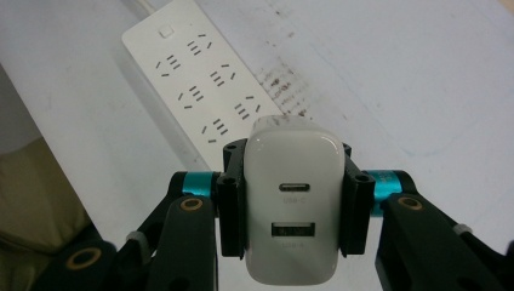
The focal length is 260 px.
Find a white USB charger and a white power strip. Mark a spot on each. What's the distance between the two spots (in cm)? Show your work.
White USB charger: pixel (292, 209), depth ≈ 8.4 cm
White power strip: pixel (200, 85), depth ≈ 25.8 cm
Difference in the image plane ≈ 10.3 cm
Depth difference = 25.8 − 8.4 = 17.4 cm
Straight-line distance = √(difference in the image plane² + depth difference²) = √(10.3² + 17.4²) = 20.2 cm
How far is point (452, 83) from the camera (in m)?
0.277
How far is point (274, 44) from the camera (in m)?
0.295
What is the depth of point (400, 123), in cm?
27.2
